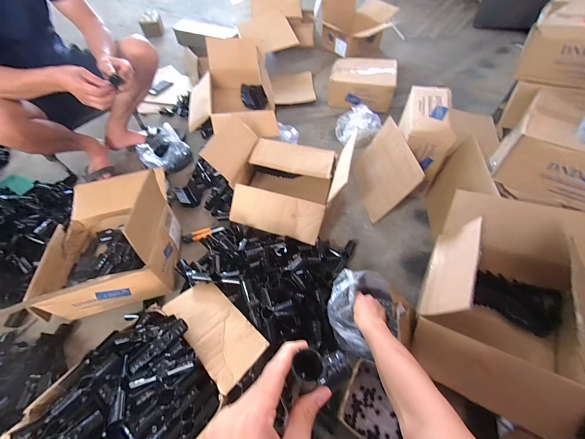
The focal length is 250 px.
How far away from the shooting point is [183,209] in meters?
0.999

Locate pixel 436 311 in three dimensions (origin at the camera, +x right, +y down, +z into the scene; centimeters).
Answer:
(33.3, 21.3, 57.6)

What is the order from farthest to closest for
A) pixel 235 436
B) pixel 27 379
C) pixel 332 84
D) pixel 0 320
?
pixel 332 84 → pixel 0 320 → pixel 27 379 → pixel 235 436

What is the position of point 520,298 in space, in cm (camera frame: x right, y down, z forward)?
(61.6, 21.4, 67.2)

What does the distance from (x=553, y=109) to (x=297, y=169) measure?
2.470 ft

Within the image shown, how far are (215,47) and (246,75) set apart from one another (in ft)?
0.596

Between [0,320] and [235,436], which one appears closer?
[235,436]

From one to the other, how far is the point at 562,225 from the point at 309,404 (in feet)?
2.639

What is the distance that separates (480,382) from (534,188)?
0.503m

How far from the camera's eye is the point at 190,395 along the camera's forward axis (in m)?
0.509

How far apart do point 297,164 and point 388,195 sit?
35.5cm

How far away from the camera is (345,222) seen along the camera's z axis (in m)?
0.953

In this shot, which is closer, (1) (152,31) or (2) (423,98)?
(2) (423,98)

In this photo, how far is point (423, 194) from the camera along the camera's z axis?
3.287 feet

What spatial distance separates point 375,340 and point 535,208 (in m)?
0.599

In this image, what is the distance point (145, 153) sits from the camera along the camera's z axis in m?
1.081

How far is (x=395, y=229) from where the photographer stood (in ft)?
3.017

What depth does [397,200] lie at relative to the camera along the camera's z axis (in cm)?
85.2

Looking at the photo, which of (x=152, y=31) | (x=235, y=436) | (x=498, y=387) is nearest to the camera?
(x=235, y=436)

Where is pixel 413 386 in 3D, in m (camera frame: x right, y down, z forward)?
(0.188, 0.258, 0.385)

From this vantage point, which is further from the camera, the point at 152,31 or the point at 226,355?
the point at 152,31

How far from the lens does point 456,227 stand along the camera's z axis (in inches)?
28.05

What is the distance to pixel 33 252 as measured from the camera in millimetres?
809
